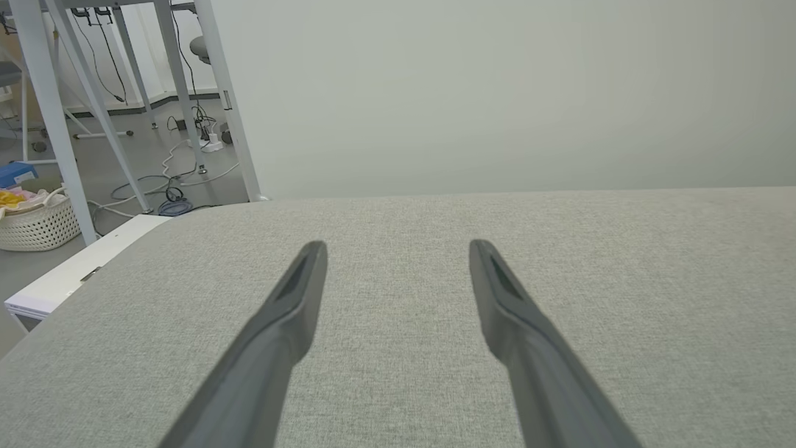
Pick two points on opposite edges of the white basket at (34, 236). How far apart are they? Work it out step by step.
Real size ~ 13.1 cm
Endpoints: (22, 210), (41, 251)
Apparent size = sqrt((41 - 22)**2 + (251 - 210)**2) = 45 px
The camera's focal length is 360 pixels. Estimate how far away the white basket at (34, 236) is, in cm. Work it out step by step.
Distance = focal length * real size / apparent size = 360 * 13.1 / 45 = 104.8 cm
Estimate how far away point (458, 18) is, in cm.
54.7
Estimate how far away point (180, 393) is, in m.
0.231
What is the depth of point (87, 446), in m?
0.206
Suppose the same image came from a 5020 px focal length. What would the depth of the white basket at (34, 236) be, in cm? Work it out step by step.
Distance = focal length * real size / apparent size = 5020 * 13.1 / 45 = 1461.4 cm
